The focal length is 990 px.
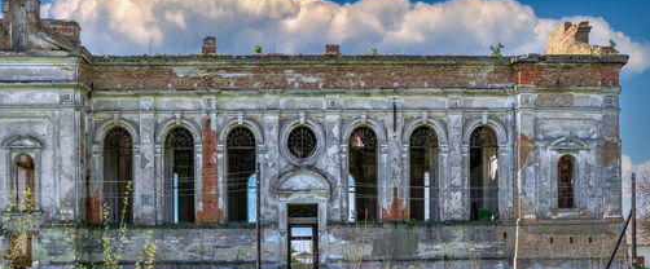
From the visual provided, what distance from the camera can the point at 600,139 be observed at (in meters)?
33.1

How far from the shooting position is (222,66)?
3251 centimetres

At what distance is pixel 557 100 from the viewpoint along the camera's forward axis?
32.8 meters

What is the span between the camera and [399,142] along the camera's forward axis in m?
32.9

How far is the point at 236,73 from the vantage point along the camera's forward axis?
107 feet

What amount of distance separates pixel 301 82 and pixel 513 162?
7.52 m

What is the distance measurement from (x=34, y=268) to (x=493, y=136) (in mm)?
15577

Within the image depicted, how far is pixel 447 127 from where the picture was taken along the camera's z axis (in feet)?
108

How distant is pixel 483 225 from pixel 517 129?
132 inches

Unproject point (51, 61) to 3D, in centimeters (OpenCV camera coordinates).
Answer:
(-861, -230, 3094)

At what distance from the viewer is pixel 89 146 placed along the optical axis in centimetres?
3234

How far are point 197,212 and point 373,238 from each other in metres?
5.82

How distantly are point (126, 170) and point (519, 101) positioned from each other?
46.6 ft

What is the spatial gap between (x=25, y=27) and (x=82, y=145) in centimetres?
414

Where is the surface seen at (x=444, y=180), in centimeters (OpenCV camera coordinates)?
(396, 152, 3300)

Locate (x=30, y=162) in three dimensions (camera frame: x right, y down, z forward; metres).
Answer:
(-9.72, 0.92, 32.49)

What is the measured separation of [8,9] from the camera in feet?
102

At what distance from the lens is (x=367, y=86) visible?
108 feet
